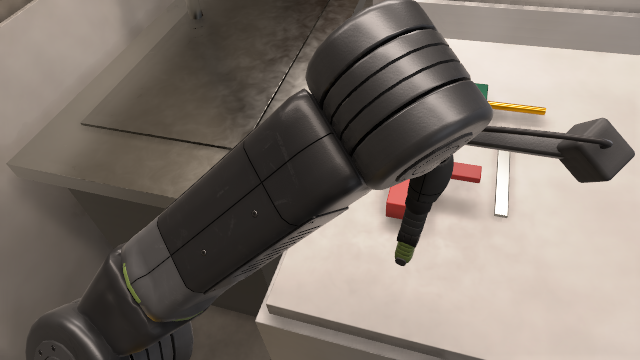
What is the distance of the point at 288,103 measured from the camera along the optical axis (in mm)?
222

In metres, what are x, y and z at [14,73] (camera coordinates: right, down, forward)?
(-0.963, -0.336, 1.406)

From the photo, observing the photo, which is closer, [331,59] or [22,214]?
[331,59]

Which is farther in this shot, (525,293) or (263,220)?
(525,293)

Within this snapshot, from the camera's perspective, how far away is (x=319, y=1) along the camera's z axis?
1.815 m

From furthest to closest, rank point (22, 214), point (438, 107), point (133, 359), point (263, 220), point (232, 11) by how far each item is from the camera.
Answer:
point (232, 11), point (22, 214), point (133, 359), point (263, 220), point (438, 107)

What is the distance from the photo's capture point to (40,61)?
148.7 cm

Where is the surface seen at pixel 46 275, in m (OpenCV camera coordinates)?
(-1.019, 0.356, 1.661)

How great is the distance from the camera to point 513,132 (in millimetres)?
225

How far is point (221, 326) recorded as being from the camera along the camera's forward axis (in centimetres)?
179.5

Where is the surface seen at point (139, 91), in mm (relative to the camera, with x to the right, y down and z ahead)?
(-603, -296, 1491)

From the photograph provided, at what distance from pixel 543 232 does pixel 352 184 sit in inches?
29.38

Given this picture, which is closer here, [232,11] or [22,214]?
[22,214]

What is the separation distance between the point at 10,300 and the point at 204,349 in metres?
0.692

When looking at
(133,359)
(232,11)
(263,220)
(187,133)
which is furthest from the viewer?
(232,11)

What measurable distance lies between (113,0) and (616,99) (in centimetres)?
174.1

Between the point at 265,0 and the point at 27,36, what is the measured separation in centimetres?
87.7

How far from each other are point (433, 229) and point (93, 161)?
3.244 ft

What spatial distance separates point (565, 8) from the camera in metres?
1.315

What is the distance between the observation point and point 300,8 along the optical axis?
1.788m

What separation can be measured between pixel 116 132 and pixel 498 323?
118.5 cm

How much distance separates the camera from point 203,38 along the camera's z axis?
5.541ft

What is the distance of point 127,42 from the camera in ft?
6.106
